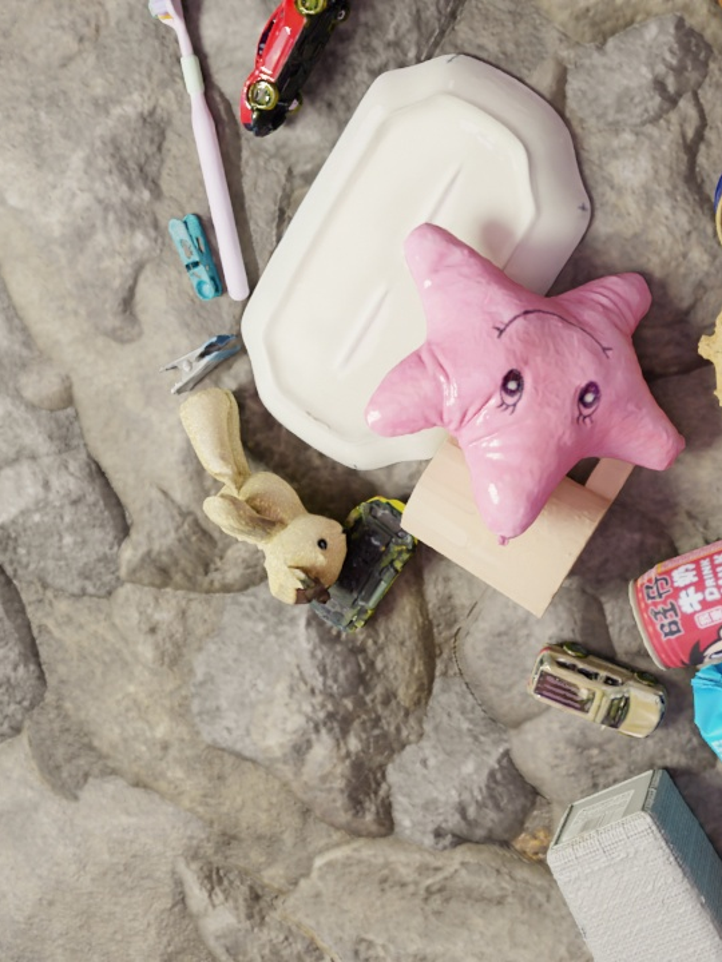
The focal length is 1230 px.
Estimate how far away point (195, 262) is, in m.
0.777
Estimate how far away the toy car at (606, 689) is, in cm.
79.2
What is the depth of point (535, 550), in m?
0.710
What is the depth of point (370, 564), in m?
0.789
